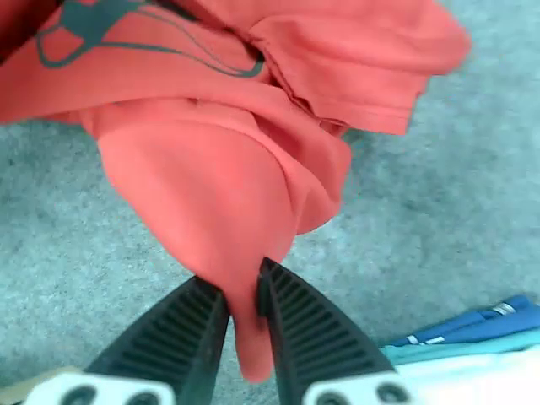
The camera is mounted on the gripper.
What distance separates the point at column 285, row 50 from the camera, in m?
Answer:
0.221m.
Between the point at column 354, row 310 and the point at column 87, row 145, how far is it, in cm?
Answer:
21.9cm.
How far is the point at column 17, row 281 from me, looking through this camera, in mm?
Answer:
251mm.
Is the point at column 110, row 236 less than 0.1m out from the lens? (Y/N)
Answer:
N.
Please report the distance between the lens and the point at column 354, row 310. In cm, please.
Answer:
28.9cm.
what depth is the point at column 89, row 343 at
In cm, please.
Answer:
26.6cm.
